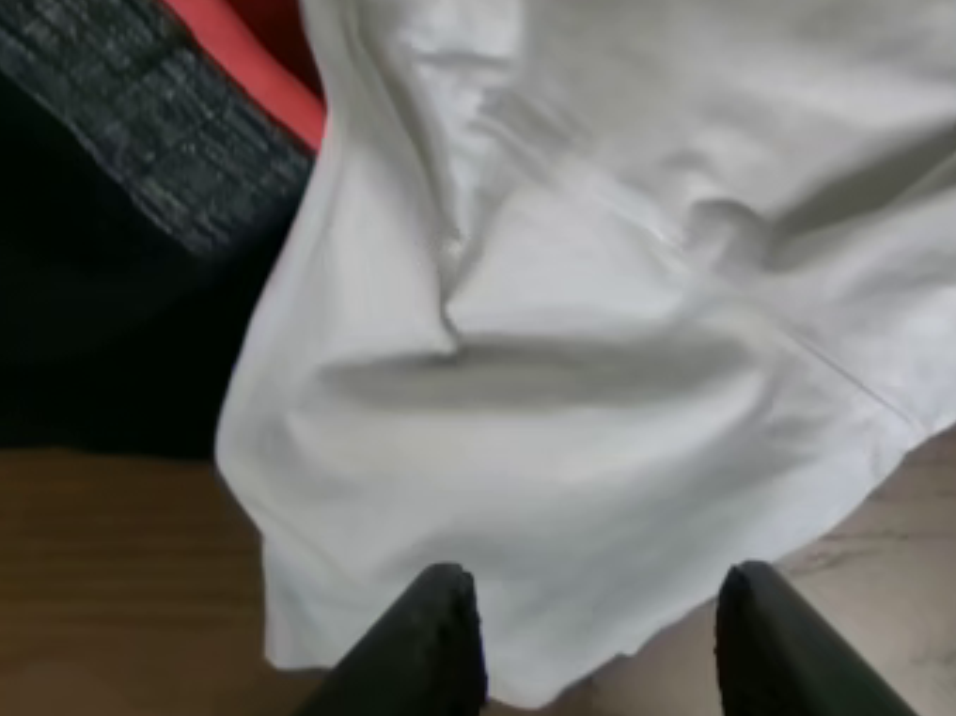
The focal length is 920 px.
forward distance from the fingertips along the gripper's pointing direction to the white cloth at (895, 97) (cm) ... 16
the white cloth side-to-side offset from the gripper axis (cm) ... 7 to the right
